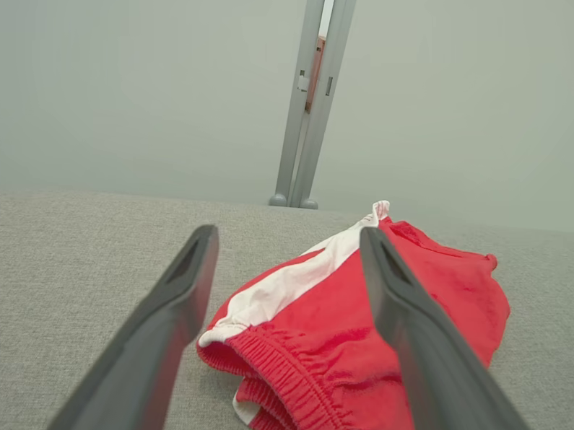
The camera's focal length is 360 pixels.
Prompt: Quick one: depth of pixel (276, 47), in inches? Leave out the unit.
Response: 25.4

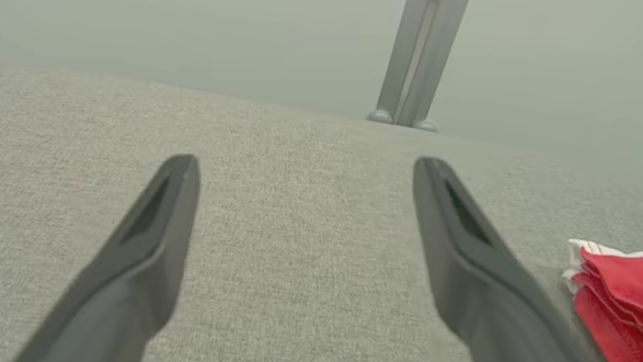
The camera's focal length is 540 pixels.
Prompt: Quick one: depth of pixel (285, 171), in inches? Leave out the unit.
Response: 14.5

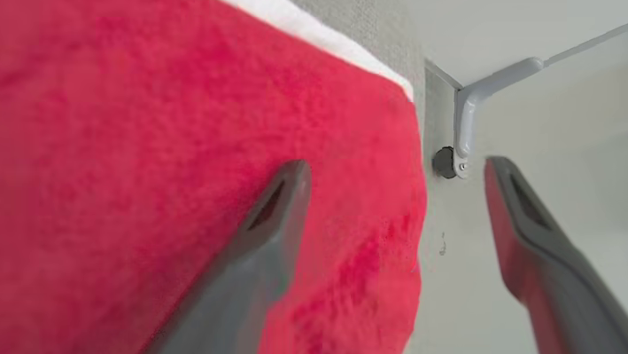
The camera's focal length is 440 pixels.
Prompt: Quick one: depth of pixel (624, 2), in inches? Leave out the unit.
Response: 23.3

